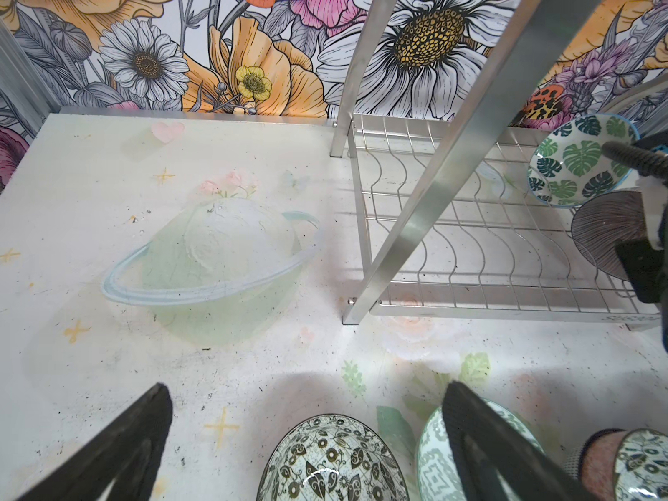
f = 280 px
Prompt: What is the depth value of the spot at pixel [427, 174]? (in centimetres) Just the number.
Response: 15.5

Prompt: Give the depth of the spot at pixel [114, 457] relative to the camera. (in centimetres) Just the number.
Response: 6.2

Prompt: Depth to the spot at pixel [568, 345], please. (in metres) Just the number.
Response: 0.382

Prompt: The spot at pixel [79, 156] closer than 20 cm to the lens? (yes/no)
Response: no

